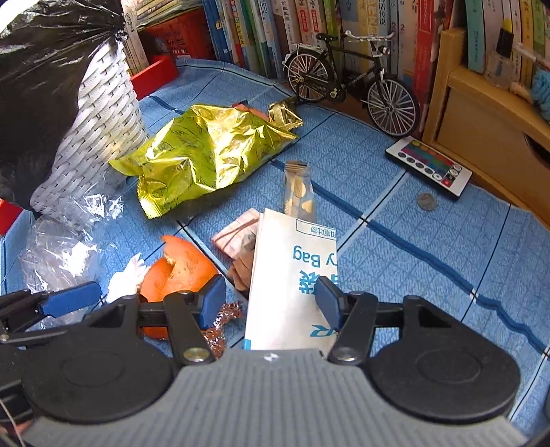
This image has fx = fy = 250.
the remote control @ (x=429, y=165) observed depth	20.5 cm
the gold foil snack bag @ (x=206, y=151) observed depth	23.2 cm
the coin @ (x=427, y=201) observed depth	19.2 cm
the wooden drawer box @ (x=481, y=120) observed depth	15.7 cm
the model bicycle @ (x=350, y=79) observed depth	24.1 cm
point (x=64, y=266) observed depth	17.3 cm
